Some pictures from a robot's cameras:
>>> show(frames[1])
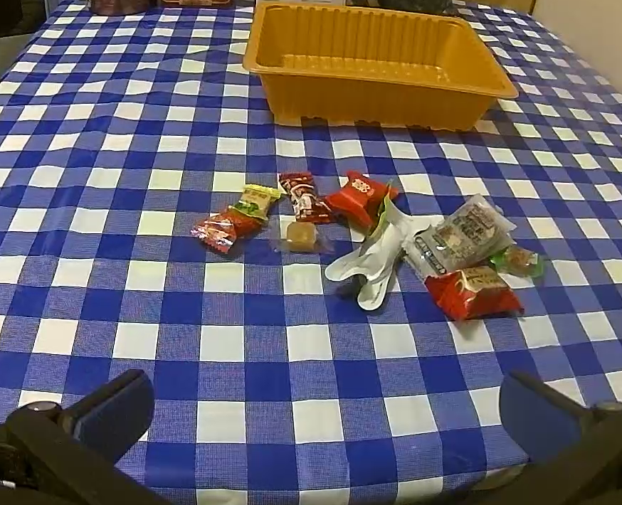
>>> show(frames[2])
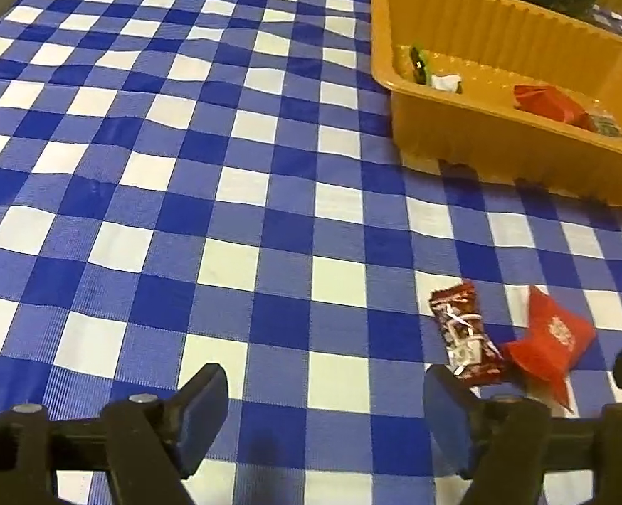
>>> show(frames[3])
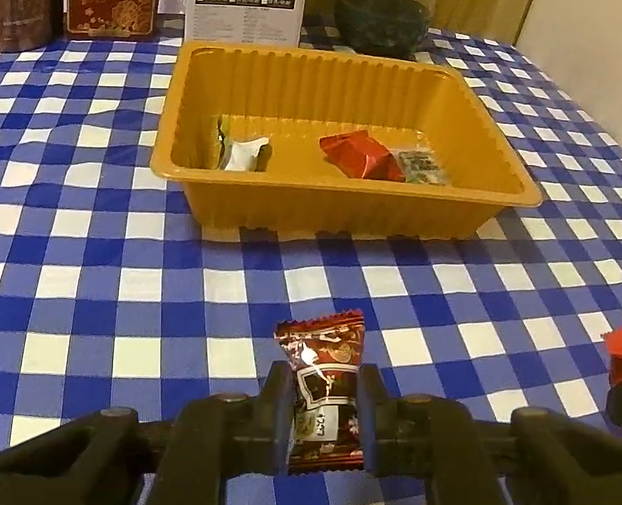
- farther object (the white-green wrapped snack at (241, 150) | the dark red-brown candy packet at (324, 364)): The white-green wrapped snack.
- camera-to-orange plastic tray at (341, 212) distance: 37cm.
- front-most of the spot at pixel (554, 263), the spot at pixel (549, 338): The spot at pixel (549, 338).
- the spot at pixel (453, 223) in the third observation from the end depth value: 39cm.
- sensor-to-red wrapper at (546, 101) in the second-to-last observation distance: 37cm.
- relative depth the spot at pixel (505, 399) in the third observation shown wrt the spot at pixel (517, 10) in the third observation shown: -45cm.
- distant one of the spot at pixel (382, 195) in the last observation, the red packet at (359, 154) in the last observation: The red packet at (359, 154) in the last observation.
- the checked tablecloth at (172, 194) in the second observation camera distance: 28cm.
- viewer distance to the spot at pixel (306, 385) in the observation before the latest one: 22cm.
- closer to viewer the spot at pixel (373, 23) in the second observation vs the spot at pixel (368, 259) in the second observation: The spot at pixel (368, 259) in the second observation.
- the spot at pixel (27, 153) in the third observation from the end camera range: 44cm.
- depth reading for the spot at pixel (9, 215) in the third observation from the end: 38cm.
